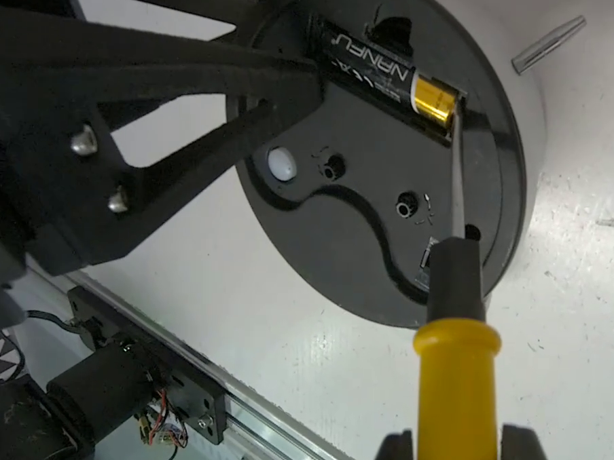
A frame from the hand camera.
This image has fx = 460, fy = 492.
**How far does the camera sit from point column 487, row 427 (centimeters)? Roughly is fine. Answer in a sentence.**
Along the camera's viewing axis, point column 487, row 427 is 7cm out.

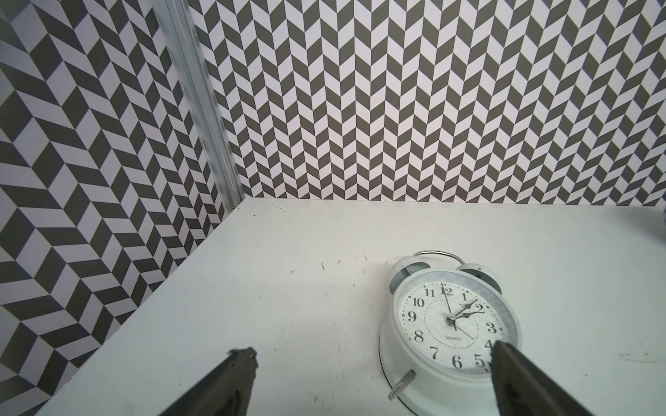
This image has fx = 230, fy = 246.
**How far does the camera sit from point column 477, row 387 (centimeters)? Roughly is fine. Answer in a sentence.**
Along the camera's viewing axis, point column 477, row 387 is 17cm out.

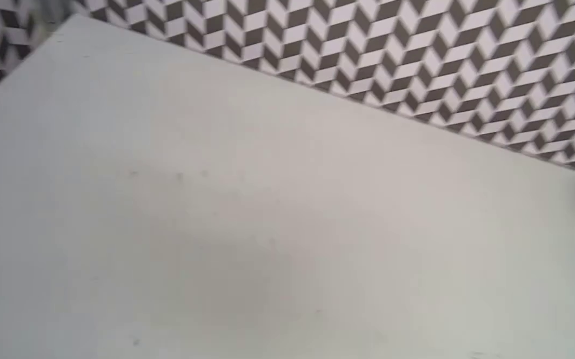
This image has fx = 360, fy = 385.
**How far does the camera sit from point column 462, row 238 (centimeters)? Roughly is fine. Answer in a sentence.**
Along the camera's viewing axis, point column 462, row 238 is 42cm out.

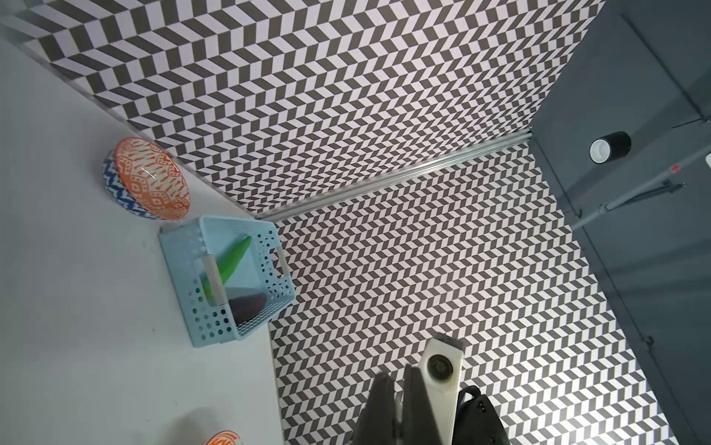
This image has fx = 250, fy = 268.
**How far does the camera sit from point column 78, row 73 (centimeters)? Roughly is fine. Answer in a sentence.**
Along the camera's viewing axis, point column 78, row 73 is 37cm out.

